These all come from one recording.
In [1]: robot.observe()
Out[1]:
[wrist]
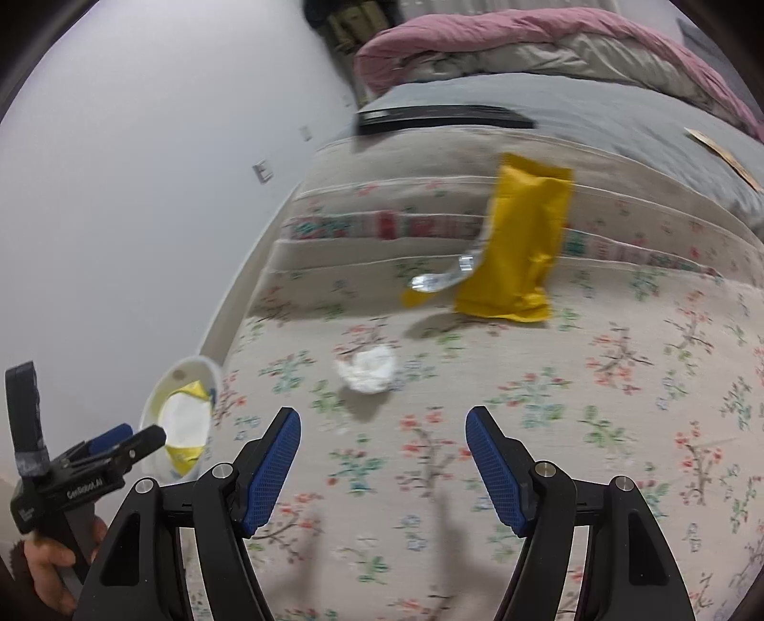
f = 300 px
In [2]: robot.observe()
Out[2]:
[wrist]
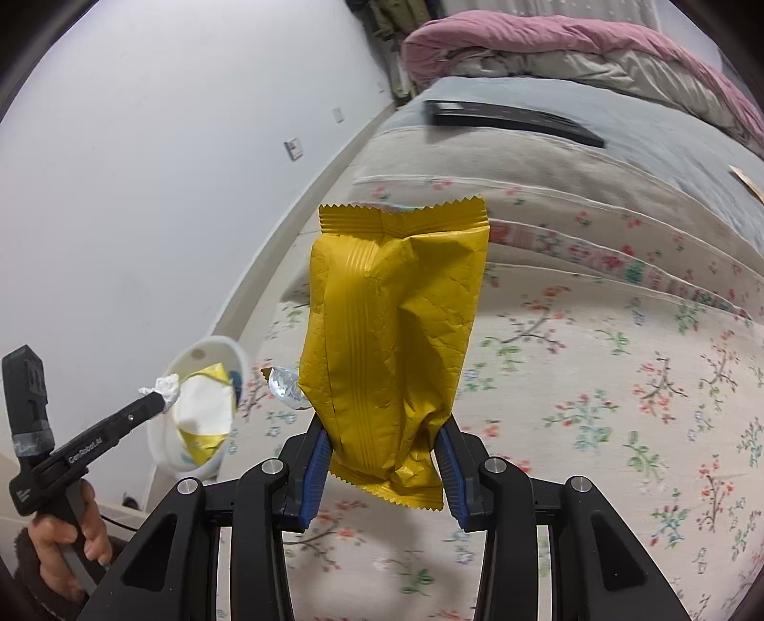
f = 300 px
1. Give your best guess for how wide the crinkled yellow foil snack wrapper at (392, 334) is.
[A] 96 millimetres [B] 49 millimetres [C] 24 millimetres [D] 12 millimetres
B
